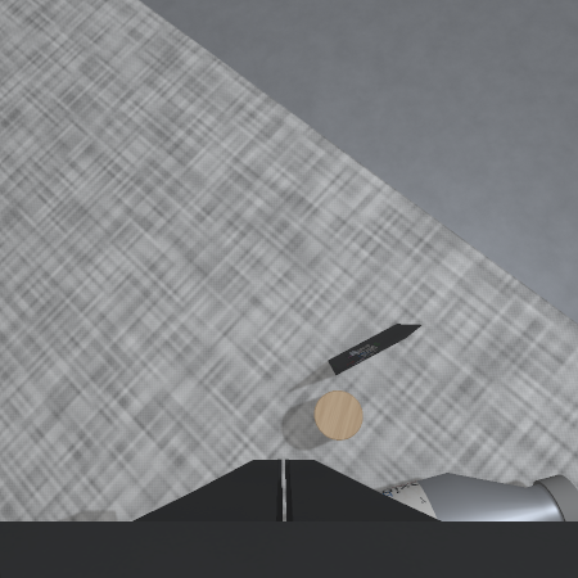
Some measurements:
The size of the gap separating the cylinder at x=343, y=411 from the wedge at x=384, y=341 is 1.1cm.
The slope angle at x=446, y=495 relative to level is 53°.
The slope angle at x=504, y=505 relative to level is 41°.
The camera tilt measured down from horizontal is 75°.
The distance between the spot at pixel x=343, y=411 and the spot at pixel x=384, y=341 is 4.9cm.
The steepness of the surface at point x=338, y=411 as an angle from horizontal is 0°.
